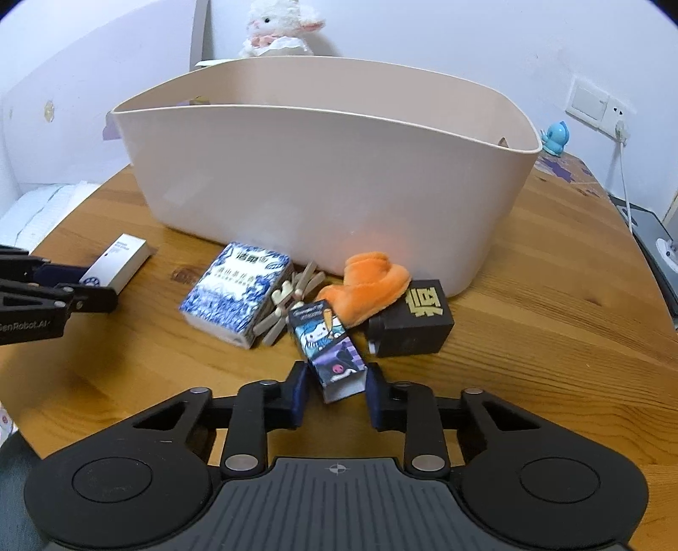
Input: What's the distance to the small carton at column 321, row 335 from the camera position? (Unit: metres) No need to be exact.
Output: About 0.15m
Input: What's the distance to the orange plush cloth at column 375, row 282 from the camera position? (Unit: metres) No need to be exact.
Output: About 0.15m
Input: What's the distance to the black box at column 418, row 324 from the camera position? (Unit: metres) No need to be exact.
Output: About 0.16m
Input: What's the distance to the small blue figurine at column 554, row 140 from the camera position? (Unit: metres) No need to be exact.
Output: About 0.43m
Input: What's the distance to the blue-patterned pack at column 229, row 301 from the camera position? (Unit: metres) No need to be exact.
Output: About 0.17m
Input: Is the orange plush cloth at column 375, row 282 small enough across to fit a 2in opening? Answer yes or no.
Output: Yes
